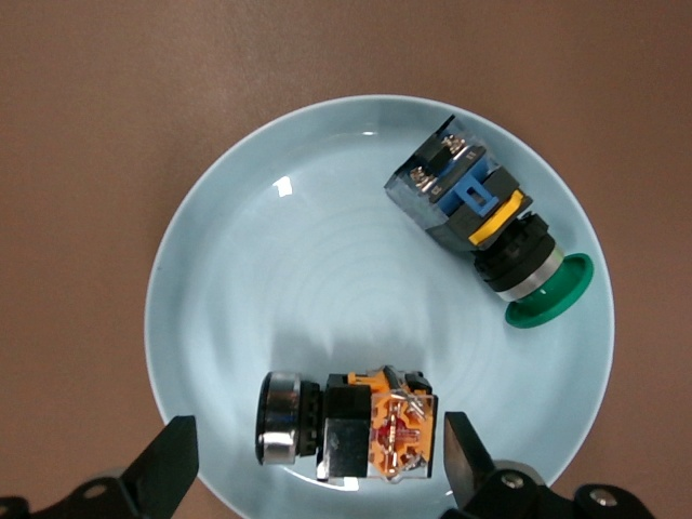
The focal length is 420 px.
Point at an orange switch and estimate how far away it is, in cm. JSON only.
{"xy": [353, 423], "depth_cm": 14.8}
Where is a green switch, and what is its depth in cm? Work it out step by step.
Location: (486, 233)
Edge pixels: (417, 148), (568, 308)
Apparent span = sqrt((568 - 417)^2 + (308 - 148)^2) = 220 px
True span ≈ 7.9 cm
Distance = focal length * true span / apparent span = 420 * 7.9 / 220 = 15.1 cm
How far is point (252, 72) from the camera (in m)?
0.178
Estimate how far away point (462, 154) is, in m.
0.144
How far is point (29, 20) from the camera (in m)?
0.176
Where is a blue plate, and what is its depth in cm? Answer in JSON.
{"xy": [216, 269], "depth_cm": 17.8}
